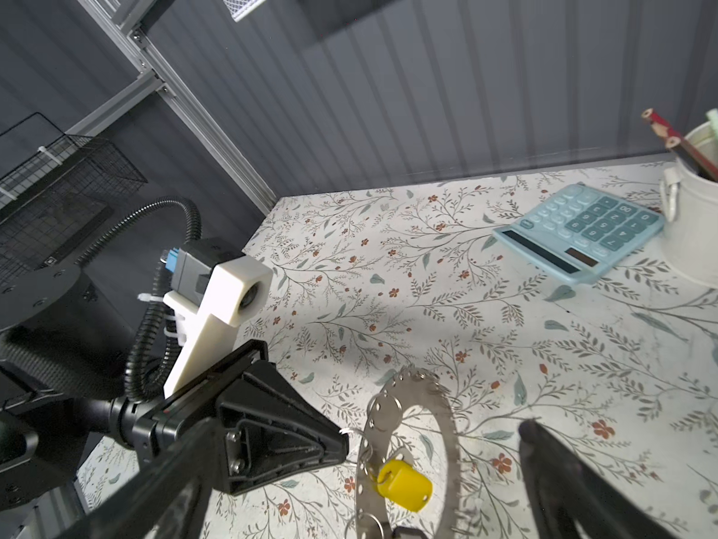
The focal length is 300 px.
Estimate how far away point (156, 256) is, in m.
0.721
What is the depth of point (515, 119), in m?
0.464
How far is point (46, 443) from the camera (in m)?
0.198
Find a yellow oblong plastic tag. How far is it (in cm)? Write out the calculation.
Position in the image: (403, 479)
Edge pixels: (380, 471), (430, 499)
Size in pixels = sqrt((430 - 380)^2 + (499 - 471)^2) = 57 px
Actual size ≈ 3.7 cm
Depth = focal length * actual size / size in pixels = 300 * 3.7 / 57 = 19.5 cm
